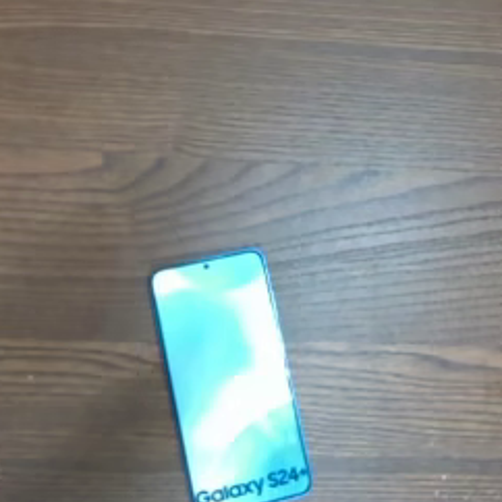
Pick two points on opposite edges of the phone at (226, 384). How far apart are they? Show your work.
Actual size ≈ 7.4 cm
Endpoints: (172, 395), (288, 372)
Size in pixels = sqrt((288 - 172)^2 + (395 - 372)^2) = 118 px
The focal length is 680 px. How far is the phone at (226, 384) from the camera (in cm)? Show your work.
Distance = focal length * actual size / size in pixels = 680 * 7.4 / 118 = 42.6 cm
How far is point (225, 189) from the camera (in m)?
0.457
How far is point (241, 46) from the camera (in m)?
0.477
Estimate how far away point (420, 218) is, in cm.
47.1
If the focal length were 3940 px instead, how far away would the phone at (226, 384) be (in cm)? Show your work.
Distance = focal length * actual size / size in pixels = 3940 * 7.4 / 118 = 247.1 cm
